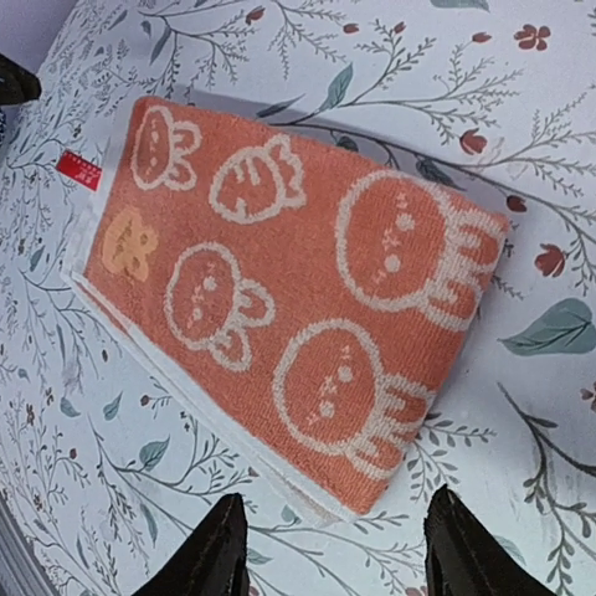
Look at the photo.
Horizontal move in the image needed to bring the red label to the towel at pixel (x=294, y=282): right.
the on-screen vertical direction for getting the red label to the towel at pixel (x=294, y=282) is down
